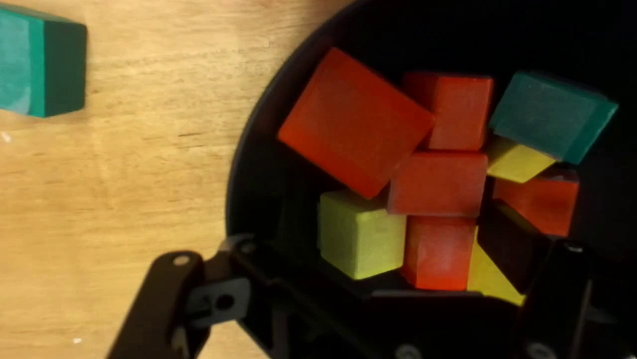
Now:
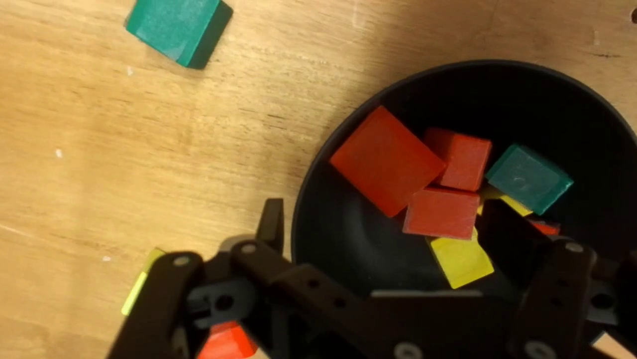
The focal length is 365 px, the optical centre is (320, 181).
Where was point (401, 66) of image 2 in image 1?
[313, 23]
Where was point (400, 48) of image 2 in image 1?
[304, 0]
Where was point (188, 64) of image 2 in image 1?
[44, 112]
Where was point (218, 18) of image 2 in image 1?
[62, 42]
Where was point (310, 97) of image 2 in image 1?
[220, 99]
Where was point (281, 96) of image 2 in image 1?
[185, 109]
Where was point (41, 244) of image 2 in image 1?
[6, 344]
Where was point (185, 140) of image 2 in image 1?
[101, 193]
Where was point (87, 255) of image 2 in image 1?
[56, 342]
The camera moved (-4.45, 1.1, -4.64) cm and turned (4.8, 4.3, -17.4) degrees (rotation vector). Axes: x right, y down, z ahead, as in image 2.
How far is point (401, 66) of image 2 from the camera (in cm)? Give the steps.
In image 1: (313, 23)
Lens distortion: small
Corrected for the turn = (313, 23) rotated by (-4.8, -4.3, 17.4) degrees = (328, 59)
Disparity in x = 328 - 401 = -73 px
Pixels from centre = 328 - 320 = 8 px
Depth = (focal length * move right - pixels from centre * move ahead) / disparity = (365 * (-4.45) - 8 * (-4.64)) / (-73) = (-1624.25 - (-37.12)) / (-73) = -1587.13 / (-73) = 21.7 cm
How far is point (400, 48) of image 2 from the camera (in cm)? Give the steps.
In image 1: (304, 0)
Lens distortion: small
Corrected for the turn = (304, 0) rotated by (-4.8, -4.3, 17.4) degrees = (326, 35)
Disparity in x = 326 - 400 = -74 px
Pixels from centre = 326 - 320 = 6 px
Depth = (focal length * move right - pixels from centre * move ahead) / disparity = (365 * (-4.45) - 6 * (-4.64)) / (-74) = (-1624.25 - (-27.84)) / (-74) = -1596.41 / (-74) = 21.6 cm
